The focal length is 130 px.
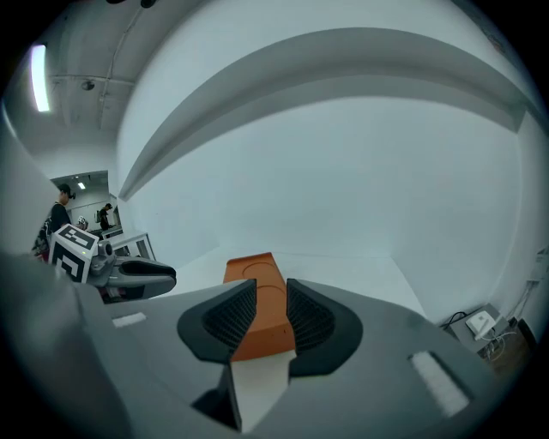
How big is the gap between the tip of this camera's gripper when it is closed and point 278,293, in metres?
0.136

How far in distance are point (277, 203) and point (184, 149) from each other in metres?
0.660

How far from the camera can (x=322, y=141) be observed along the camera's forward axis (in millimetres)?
362

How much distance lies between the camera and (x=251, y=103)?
40.6cm

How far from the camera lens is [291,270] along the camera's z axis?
400 millimetres

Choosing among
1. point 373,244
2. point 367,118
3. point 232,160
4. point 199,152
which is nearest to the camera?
point 367,118

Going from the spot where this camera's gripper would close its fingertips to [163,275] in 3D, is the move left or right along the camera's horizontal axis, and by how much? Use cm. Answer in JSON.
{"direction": "left", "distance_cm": 17.1}

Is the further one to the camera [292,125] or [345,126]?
[292,125]

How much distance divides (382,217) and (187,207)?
97.0 centimetres

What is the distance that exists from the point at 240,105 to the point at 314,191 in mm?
463

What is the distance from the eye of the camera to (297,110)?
1.177 ft

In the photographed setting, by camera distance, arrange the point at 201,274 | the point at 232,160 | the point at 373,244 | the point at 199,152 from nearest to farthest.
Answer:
the point at 373,244 → the point at 201,274 → the point at 232,160 → the point at 199,152

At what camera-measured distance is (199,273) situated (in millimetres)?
429

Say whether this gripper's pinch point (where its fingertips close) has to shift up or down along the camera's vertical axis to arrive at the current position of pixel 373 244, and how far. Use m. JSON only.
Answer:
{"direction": "down", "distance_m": 0.041}

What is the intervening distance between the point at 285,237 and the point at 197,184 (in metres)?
0.539

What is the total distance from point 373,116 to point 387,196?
25.4 centimetres

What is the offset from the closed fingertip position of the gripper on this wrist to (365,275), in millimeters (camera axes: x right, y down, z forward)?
(261, 110, 194)

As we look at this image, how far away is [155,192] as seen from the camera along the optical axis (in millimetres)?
916

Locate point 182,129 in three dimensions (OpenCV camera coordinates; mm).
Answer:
(-547, -523, 580)

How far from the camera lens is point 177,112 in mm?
431

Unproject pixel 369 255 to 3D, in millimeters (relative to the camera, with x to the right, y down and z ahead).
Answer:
(328, 134, 384)

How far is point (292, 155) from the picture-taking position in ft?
1.343

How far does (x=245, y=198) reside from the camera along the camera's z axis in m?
0.527

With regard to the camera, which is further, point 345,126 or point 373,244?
point 373,244

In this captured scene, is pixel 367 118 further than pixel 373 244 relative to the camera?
No

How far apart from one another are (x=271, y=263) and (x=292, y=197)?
241 millimetres

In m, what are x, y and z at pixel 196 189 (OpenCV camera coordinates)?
(-0.436, -0.157, 0.644)
